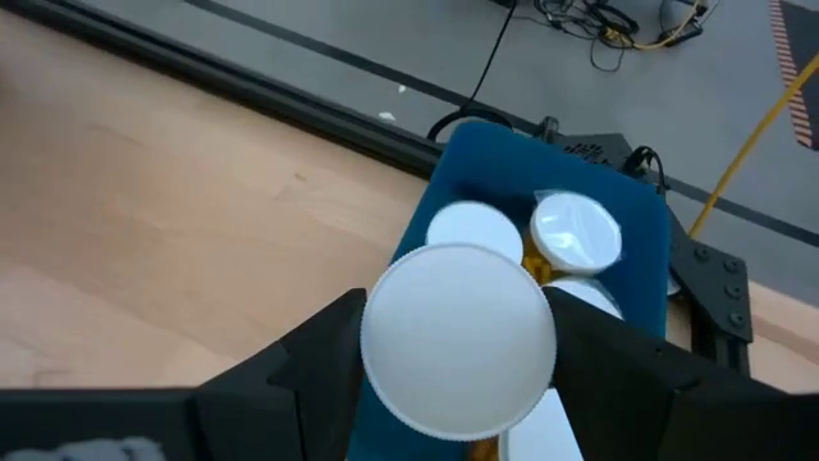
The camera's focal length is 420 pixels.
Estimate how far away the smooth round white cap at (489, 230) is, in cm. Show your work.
Real size ≈ 4.2 cm
Edges: (432, 218), (521, 237)
Size in pixels = √((521 - 432)² + (237 - 218)²) = 91 px
Distance = focal length × real size / size in pixels = 420 × 4.2 / 91 = 19.4 cm
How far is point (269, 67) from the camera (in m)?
1.586
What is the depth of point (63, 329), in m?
0.204
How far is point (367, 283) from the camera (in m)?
0.243
